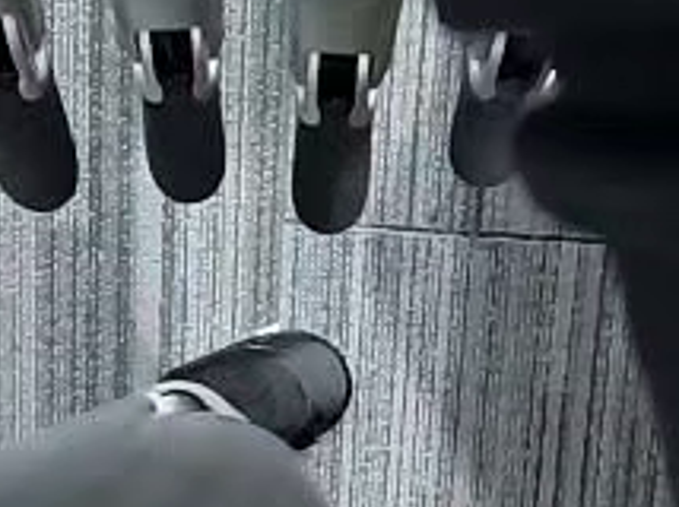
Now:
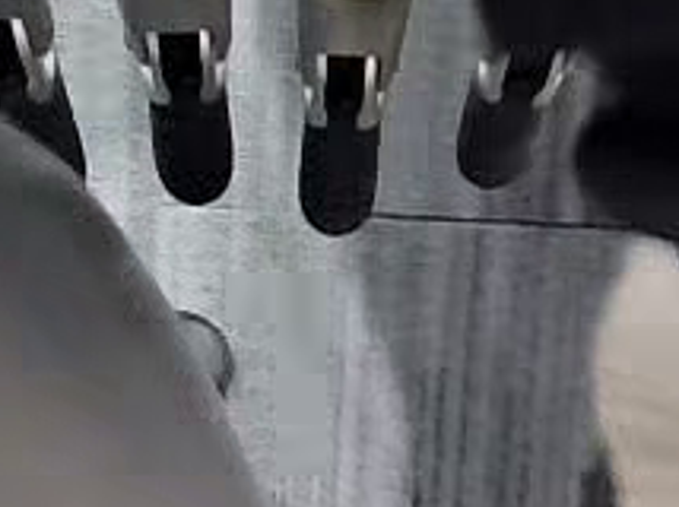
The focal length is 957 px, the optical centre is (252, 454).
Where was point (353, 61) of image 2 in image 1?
on the gripper
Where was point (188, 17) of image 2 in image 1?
on the gripper
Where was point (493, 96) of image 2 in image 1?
on the gripper
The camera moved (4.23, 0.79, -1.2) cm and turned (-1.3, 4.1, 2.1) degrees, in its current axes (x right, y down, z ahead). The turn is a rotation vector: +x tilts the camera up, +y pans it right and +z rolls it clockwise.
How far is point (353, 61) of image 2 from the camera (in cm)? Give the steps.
Same point in image 1: it moves with the camera, so can't triangulate
Depth by eye ≈ 15.6 cm
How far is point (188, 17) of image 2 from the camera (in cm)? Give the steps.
Same point in image 1: it moves with the camera, so can't triangulate
Depth by eye ≈ 15.0 cm
